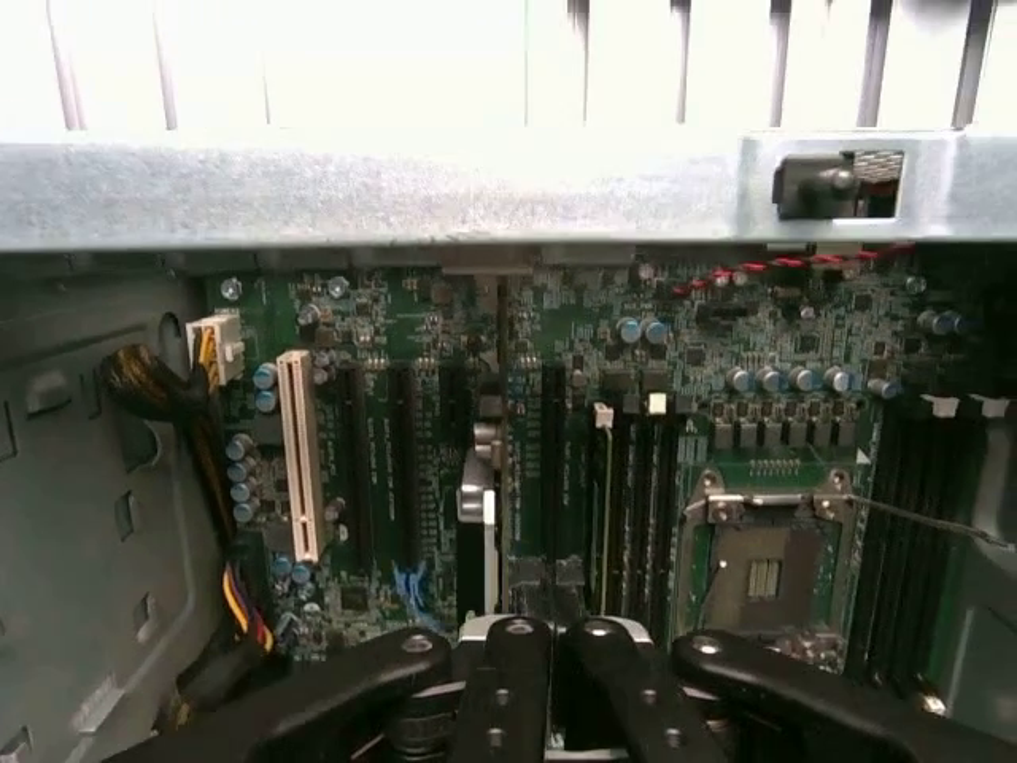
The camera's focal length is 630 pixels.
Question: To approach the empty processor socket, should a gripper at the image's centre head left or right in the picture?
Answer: right

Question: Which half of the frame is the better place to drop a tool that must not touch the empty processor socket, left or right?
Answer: left

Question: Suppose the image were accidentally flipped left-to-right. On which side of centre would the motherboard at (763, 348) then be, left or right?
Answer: left

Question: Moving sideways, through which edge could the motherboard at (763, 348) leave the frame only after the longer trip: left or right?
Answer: left

